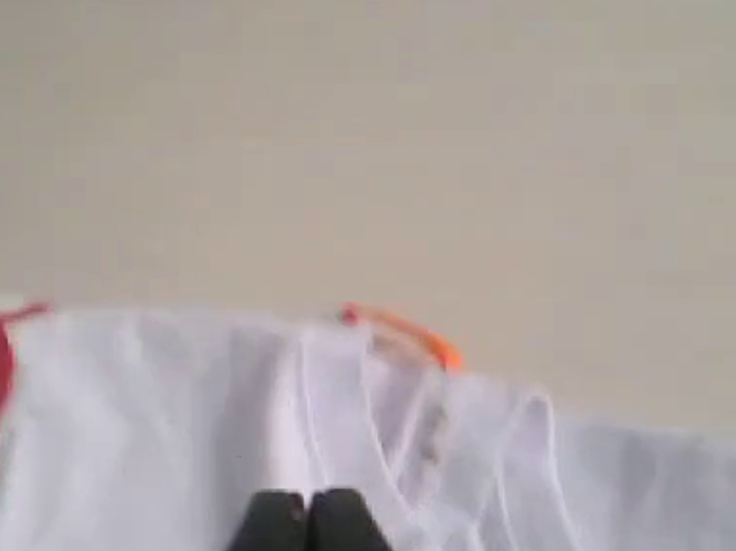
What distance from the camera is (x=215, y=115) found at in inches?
19.06

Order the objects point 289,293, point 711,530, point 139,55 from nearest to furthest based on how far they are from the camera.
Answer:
point 711,530, point 289,293, point 139,55

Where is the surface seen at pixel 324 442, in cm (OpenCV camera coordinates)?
(-1.5, 5.9, 33.6)

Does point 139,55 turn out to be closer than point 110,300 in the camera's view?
No

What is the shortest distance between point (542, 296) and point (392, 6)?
0.219 m

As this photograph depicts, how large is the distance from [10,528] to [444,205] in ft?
0.701

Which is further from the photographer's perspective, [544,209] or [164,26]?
[164,26]

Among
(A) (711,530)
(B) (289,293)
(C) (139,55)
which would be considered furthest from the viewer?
(C) (139,55)

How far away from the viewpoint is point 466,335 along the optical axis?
36.2 cm

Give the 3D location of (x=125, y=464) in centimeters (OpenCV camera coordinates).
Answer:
(-8.5, 6.7, 33.2)

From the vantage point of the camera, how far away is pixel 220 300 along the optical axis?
392 mm

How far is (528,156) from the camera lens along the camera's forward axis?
0.422 meters

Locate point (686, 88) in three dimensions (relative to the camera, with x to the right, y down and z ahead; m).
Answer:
(0.137, -0.081, 0.432)

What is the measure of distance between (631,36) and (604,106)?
0.051 m

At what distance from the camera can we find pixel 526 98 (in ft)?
1.470

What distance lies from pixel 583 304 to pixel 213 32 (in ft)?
0.917

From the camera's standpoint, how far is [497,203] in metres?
0.406

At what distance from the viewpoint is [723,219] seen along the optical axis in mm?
378

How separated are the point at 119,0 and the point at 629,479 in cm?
41.5

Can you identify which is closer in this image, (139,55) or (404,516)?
(404,516)

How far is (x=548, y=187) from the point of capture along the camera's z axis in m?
0.407

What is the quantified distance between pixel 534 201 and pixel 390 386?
4.25 inches

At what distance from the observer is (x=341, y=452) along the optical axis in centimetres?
33.2
